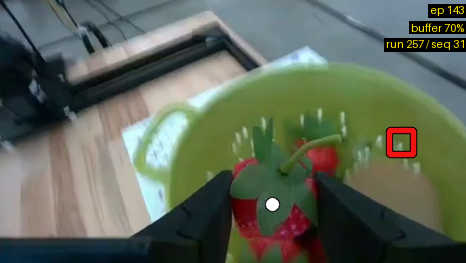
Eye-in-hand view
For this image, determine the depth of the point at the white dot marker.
9.6 cm
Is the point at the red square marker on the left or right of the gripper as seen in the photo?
right
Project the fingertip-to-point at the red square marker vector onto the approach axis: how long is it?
5.9 cm
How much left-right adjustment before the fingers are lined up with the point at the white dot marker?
left 0.2 cm
